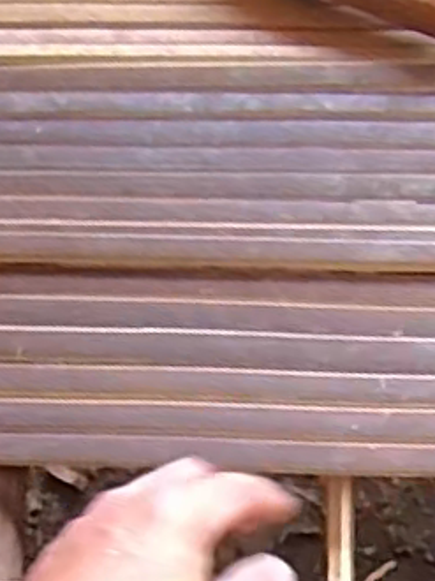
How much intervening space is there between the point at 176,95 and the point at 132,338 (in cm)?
13.3

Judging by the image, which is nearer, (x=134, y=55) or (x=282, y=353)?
(x=282, y=353)

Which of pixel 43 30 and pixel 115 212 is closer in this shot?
pixel 115 212

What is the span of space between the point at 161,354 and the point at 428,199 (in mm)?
150

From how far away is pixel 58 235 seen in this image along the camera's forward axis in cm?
48.7

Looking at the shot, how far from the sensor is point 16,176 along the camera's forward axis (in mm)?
500

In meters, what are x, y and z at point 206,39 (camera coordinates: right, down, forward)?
(-0.005, -0.133, 0.527)

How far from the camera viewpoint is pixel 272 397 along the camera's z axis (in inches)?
17.51

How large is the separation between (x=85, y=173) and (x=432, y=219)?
0.17 metres

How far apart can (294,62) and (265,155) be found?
0.06m

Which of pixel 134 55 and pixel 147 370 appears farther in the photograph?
pixel 134 55

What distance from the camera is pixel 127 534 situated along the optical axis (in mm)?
352

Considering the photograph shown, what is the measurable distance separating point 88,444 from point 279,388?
9.0cm

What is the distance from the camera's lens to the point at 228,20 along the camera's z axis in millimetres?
528

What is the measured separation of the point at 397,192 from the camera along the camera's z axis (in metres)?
0.48

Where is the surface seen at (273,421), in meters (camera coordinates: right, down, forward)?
(0.025, 0.058, 0.440)

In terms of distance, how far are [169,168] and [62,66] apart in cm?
8.5

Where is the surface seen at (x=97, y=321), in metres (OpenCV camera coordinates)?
(-0.056, 0.015, 0.476)

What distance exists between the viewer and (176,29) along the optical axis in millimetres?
532

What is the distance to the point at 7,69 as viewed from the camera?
0.52 metres

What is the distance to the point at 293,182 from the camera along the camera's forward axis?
0.49 metres
